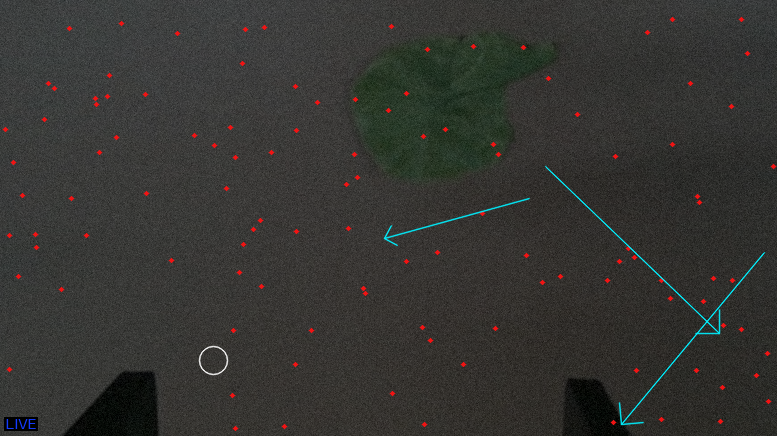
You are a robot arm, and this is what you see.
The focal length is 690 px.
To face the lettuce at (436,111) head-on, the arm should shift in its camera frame up.
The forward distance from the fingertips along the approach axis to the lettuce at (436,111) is 0.348 metres.
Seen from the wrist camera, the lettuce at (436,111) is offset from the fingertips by 0.032 metres to the right.
